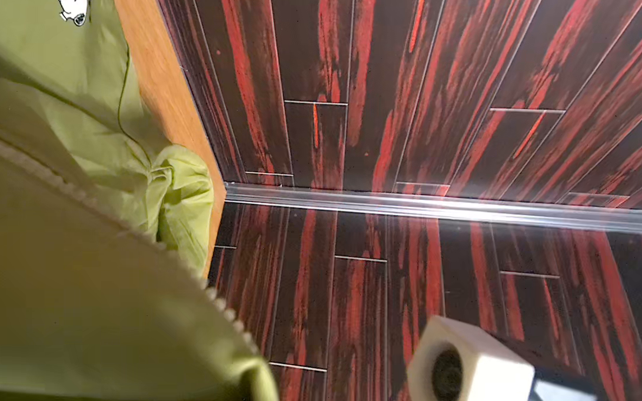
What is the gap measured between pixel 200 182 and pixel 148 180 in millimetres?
99

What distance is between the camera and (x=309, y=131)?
76.1cm

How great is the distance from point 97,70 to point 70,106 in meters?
0.062

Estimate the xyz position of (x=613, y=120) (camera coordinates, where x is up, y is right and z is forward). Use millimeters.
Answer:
(116, 448, 690)

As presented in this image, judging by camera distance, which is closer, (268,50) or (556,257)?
(268,50)

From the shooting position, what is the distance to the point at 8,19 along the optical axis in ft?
0.794

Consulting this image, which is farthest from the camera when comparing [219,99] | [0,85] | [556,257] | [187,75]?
[556,257]

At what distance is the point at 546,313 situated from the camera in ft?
2.694

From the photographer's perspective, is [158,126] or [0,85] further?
[158,126]

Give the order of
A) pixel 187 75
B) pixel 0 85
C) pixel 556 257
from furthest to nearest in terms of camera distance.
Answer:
1. pixel 556 257
2. pixel 187 75
3. pixel 0 85

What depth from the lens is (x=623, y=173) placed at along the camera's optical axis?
2.624ft

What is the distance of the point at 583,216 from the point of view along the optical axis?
0.910m

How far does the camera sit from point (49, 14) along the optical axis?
0.271 meters

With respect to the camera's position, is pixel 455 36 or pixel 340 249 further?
pixel 340 249

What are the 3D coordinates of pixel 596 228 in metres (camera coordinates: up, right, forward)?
(-0.057, 0.566, 0.914)

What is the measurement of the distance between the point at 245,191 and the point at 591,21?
2.175ft

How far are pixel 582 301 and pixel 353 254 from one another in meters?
0.439

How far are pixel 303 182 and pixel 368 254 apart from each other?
207 millimetres

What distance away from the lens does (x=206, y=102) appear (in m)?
0.710

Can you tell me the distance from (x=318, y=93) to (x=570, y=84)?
36.5 centimetres

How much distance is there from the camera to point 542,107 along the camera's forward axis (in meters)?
0.676

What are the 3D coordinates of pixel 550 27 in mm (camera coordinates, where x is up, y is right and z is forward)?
(206, 287, 560)

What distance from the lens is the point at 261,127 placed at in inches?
29.96
